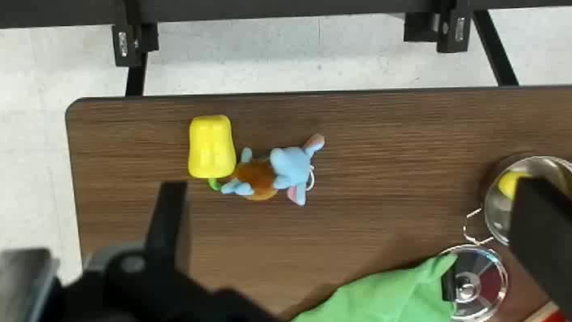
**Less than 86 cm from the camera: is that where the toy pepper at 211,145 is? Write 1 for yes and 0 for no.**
1

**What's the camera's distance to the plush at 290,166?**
54.2 cm

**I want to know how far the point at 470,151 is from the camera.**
59.5 cm

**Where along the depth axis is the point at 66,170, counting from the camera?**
130.1 cm

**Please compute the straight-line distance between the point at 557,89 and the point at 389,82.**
66.2 cm

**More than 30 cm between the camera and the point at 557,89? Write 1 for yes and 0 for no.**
1

